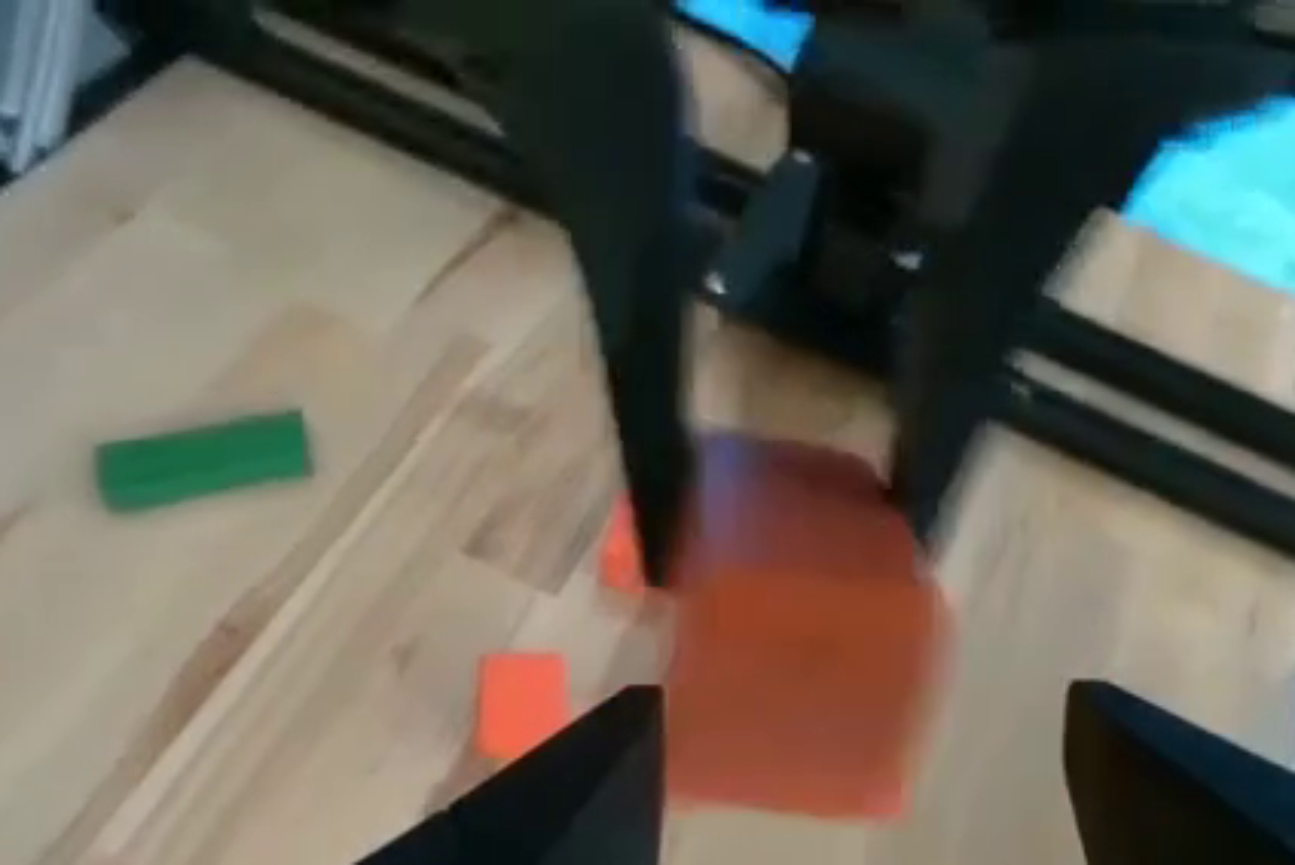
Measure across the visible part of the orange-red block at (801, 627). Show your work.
Physical size ~ 3.1 cm
Endpoints: (676, 612), (939, 645)
Apparent size = sqrt((939 - 676)**2 + (645 - 612)**2) = 265 px
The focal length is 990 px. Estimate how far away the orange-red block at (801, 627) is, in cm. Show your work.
Depth = focal length * physical size / apparent size = 990 * 3.1 / 265 = 11.6 cm
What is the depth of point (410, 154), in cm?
49.7
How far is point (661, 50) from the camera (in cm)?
11.0
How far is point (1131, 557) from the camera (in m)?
0.465
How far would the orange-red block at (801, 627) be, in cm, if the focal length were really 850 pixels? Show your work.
Depth = focal length * physical size / apparent size = 850 * 3.1 / 265 = 9.9 cm
